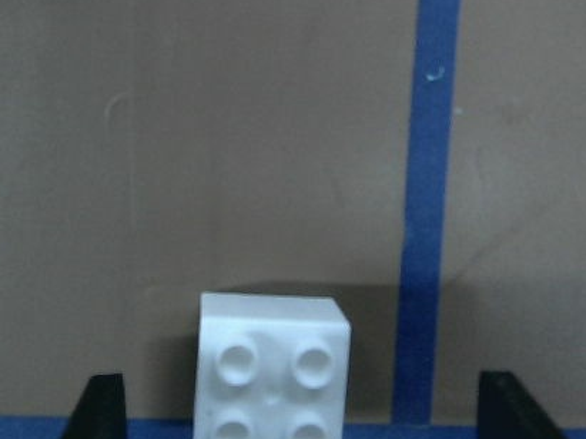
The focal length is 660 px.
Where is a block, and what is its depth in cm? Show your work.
Position in the image: (274, 351)
Edge pixels: (197, 378), (345, 384)
Size in pixels = √((345 - 197)² + (384 - 378)²) = 148 px
Real size ≈ 3.2 cm
Depth = focal length · real size / size in pixels = 660 · 3.2 / 148 = 14.3 cm
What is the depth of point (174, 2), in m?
0.156
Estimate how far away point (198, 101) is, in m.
0.158
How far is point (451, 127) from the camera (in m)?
0.163
